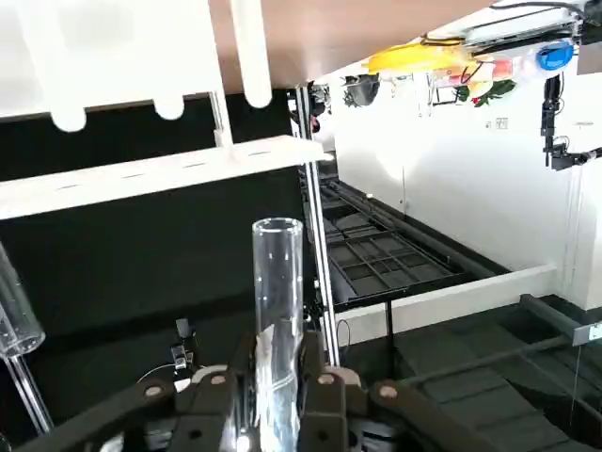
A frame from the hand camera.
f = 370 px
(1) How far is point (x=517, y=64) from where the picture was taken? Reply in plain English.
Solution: It's roughly 81.3 cm from the lens.
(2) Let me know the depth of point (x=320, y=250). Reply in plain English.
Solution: Approximately 141.8 cm.
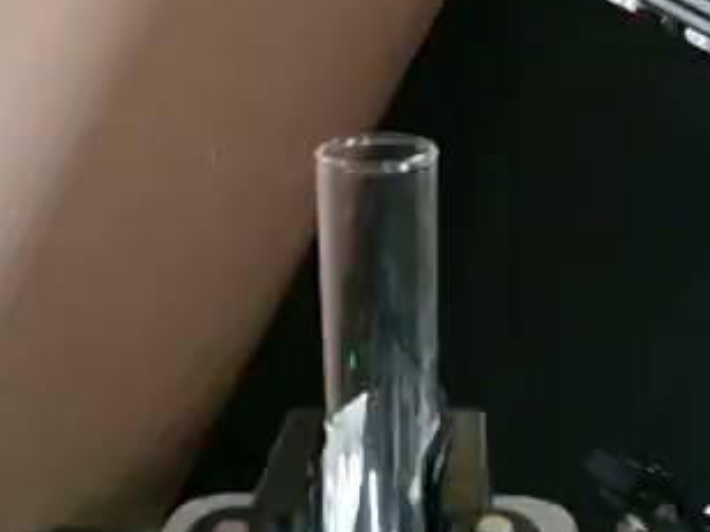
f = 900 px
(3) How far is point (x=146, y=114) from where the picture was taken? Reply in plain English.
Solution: It's roughly 70.0 cm from the lens.
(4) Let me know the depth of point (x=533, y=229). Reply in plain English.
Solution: Approximately 133.8 cm.
